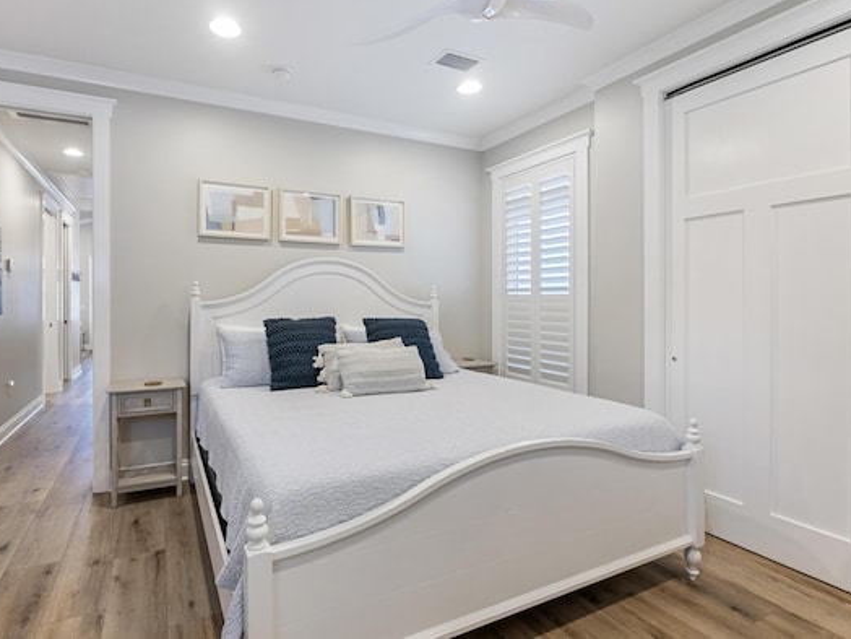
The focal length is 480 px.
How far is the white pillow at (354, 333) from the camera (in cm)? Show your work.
Endpoints: (337, 332), (366, 332)
True span ≈ 19.6 cm
Apparent span = 366 − 337 = 29 px
Distance = focal length × true span ÷ apparent span = 480 × 19.6 ÷ 29 = 324.4 cm
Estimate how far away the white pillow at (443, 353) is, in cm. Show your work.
Endpoints: (430, 330), (455, 372)
True span ≈ 34.4 cm
Apparent span = √((455 − 430)² + (372 − 330)²) = 49 px
Distance = focal length × true span ÷ apparent span = 480 × 34.4 ÷ 49 = 337.0 cm
